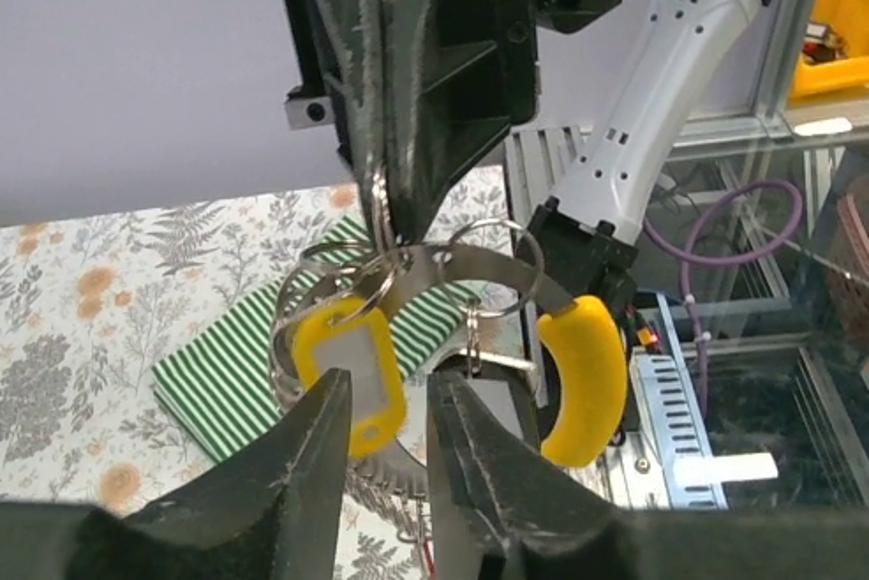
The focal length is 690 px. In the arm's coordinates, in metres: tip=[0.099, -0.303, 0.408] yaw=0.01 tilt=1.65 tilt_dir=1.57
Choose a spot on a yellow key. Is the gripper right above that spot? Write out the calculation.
Yellow key: pixel (328, 342)
Spot straight below the gripper: (383, 385)
Offset right in the picture ≈ -0.010 m
Offset up in the picture ≈ 0.002 m
Picture right, in the arm's axes = (cos(yaw), sin(yaw)) = (cos(0.01), sin(0.01)) = (1.000, 0.010)
Picture up, in the arm's axes = (-sin(yaw), cos(yaw)) = (-0.010, 1.000)
Move = offset right × picture right + offset up × picture up = -0.010 × (1.000, 0.010) + 0.002 × (-0.010, 1.000) = (-0.010, 0.002) m
Target = tip + move = (0.099, -0.303) + (-0.010, 0.002) = (0.089, -0.301) m
Distance to move = √((-0.010)² + 0.002²) = 0.010 m
Lined up (within 0.02 m)? 0.010 < 0.02, so yes
